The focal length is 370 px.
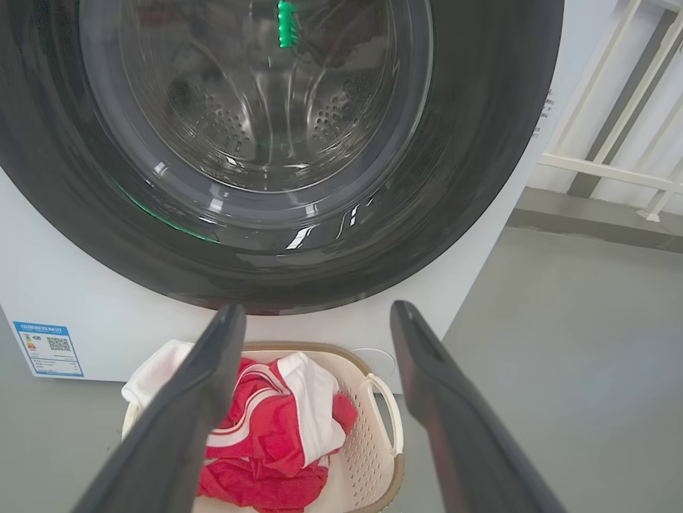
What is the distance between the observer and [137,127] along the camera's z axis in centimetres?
33.9

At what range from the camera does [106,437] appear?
0.482 meters

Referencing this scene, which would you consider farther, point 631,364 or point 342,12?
point 631,364

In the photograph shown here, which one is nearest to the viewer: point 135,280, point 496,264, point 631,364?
point 135,280

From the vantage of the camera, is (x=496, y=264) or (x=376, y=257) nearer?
(x=376, y=257)

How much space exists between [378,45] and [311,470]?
45.6 centimetres

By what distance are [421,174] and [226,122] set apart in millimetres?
201

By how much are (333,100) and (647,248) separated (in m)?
1.402

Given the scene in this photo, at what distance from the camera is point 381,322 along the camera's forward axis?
0.509 metres

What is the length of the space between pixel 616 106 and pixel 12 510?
1654 mm

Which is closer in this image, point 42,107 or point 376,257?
point 42,107

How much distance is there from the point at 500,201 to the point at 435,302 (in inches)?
6.04

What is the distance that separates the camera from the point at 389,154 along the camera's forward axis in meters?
0.376

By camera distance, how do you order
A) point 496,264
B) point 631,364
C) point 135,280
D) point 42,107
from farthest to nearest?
point 496,264, point 631,364, point 135,280, point 42,107

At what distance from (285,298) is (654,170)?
1443mm

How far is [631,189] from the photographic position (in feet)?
4.358

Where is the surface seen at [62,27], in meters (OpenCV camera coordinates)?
(-0.219, -0.181, 0.265)

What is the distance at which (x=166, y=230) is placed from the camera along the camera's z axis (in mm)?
356

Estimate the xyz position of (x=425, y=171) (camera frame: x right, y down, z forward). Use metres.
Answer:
(0.078, -0.081, 0.353)

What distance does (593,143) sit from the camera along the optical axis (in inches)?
49.42

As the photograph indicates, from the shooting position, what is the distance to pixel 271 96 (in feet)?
1.154

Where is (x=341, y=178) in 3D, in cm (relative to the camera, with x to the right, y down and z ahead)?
(-0.1, -8.4, 39.9)

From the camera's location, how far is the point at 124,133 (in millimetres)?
331
